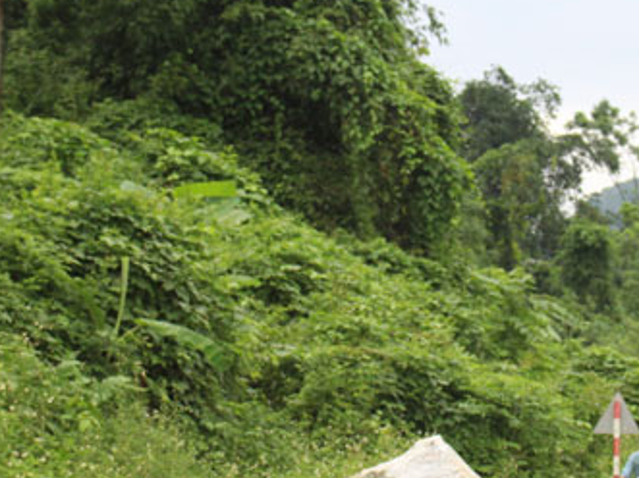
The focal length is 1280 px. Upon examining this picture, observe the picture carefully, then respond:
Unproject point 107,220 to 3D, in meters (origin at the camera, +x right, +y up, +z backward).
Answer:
(-2.73, 0.24, -16.70)

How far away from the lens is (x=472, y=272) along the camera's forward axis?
30064 mm

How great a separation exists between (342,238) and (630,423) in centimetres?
991

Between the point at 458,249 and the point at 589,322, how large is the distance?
596 inches

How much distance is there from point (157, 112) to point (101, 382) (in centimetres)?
1543

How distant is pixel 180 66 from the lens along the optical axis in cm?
2930

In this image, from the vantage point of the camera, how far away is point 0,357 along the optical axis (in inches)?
498

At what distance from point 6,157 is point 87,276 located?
8056 millimetres

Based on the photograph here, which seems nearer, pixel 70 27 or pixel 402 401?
pixel 402 401

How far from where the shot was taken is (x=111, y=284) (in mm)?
15839

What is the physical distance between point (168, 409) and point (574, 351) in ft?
53.4

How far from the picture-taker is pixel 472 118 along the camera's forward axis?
60.7 m

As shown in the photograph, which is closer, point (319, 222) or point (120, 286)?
point (120, 286)

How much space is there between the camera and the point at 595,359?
1028 inches

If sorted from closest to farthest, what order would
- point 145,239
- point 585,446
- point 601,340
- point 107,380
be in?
point 107,380
point 145,239
point 585,446
point 601,340

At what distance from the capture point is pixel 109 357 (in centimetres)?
1480

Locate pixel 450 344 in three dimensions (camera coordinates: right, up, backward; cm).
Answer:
(218, -175, -2120)

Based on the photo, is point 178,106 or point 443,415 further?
point 178,106

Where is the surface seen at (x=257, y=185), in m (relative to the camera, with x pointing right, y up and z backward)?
(-1.26, 1.09, -26.42)

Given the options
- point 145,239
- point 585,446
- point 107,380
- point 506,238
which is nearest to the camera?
point 107,380

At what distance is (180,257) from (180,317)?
86cm

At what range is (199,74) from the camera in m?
29.4

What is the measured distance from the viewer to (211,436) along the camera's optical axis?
15200 millimetres
